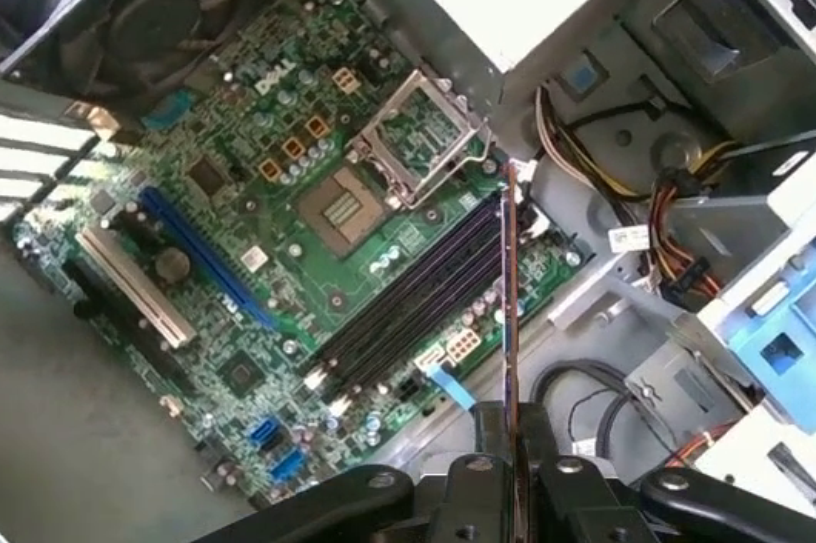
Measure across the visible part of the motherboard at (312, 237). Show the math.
Real span ≈ 24.9 cm
Opposite edges: (145, 382), (465, 106)
Span in pixels = √((465 - 145)² + (382 - 106)²) = 423 px
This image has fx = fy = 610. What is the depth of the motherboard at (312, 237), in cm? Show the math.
Distance = focal length · real span / span in pixels = 610 · 24.9 / 423 = 35.9 cm
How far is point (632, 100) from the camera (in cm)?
36.0
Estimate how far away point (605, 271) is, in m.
0.36
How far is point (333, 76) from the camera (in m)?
0.35
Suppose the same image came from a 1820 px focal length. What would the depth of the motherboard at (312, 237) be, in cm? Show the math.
Distance = focal length · real span / span in pixels = 1820 · 24.9 / 423 = 107.1 cm
